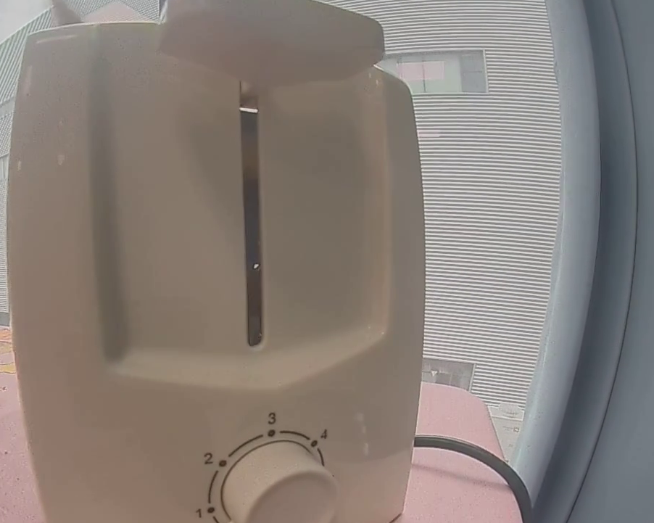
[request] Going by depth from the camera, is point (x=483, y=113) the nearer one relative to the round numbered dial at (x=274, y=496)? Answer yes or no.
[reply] no
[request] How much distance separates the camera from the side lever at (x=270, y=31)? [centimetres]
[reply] 7.0 cm
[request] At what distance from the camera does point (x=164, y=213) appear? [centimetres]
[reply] 7.9 cm
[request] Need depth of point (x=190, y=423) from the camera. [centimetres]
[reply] 7.8 cm
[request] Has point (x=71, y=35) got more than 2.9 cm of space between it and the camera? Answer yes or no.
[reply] yes
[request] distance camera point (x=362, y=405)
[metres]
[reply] 0.109 m
